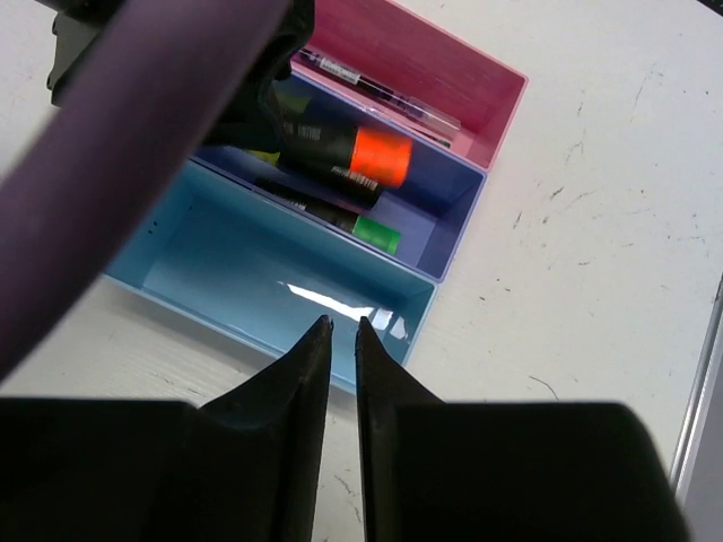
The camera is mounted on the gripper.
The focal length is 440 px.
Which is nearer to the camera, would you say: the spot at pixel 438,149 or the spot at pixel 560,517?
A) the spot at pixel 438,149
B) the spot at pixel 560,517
B) the spot at pixel 560,517
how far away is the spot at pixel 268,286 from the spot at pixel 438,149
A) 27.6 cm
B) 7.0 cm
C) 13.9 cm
C) 13.9 cm
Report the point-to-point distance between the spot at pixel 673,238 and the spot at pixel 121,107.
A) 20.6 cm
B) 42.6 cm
B) 42.6 cm
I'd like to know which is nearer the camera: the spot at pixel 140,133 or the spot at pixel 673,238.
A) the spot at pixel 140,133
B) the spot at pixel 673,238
A) the spot at pixel 140,133
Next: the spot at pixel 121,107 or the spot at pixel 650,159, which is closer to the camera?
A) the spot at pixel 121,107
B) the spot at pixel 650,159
A) the spot at pixel 121,107
